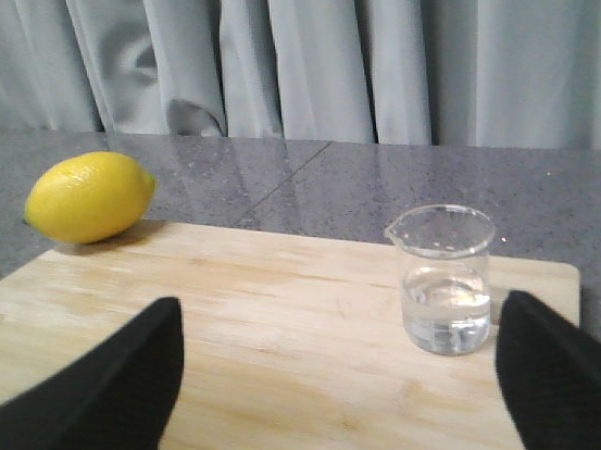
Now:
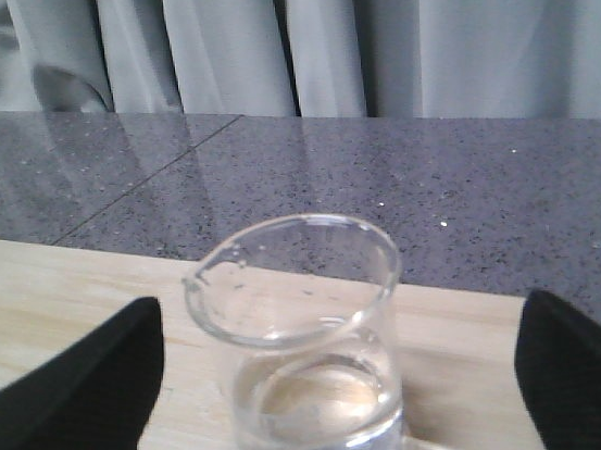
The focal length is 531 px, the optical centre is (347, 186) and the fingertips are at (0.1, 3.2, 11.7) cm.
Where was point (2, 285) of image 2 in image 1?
[219, 251]
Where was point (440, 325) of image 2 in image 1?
[502, 275]
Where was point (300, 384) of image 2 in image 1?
[435, 291]
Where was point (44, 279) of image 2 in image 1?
[244, 248]
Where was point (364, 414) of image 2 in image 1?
[472, 303]
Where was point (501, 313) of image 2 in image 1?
[540, 269]
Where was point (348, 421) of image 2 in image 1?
[464, 305]
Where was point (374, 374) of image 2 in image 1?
[474, 289]
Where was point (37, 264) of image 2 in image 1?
[234, 239]
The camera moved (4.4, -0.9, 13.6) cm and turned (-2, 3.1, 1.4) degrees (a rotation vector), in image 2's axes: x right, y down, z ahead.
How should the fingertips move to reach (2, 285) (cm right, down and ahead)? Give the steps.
Same point in image 1: (219, 251)
Lens distortion: small
With the camera's turn undone = (219, 251) rotated by (2, -3.1, -1.4) degrees = (190, 237)
Shift in x = 190 - 2 = 188 px
Pixels from centre = 190 - 347 = -157 px
Depth = (focal length · move right - pixels from centre · move ahead) / shift = (531 · 4.4 - (-157) · 13.6) / 188 = (2336.4 - (-2135.2)) / 188 = 4471.6 / 188 = 23.8 cm
Right of the camera ≈ -15.3 cm
Down from the camera ≈ 4.4 cm
From the fingertips = (right, down, depth) - fingertips = (-15.3, 4.4, 23.8) - (0.1, 3.2, 11.7) = (-15.4, 1.2, 12.1) cm
Between the fingers? no
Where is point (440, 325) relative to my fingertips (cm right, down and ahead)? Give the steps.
Same point in image 1: (502, 275)
Lens distortion: small
With the camera's turn undone = (502, 275) rotated by (2, -3.1, -1.4) degrees = (472, 252)
Shift in y = 252 - 325 = -73 px
Pixels from centre = 252 - 186 = 66 px
Depth = (focal length · move down - pixels from centre · move ahead) / shift = (531 · (-0.9) - 66 · 13.6) / (-73) = (-477.9 - 897.6) / (-73) = -1375.5 / (-73) = 18.8 cm
Right of the camera = (x - centre x) · depth / focal length = (440 - 347) · 18.8 / 531 = 3.3 cm
Down from the camera = (y - centre y) · depth / focal length = (325 - 186) · 18.8 / 531 = 4.9 cm
From the fingertips = (right, down, depth) - fingertips = (3.3, 4.9, 18.8) - (0.1, 3.2, 11.7) = (3.2, 1.7, 7.1) cm
Between the fingers? no
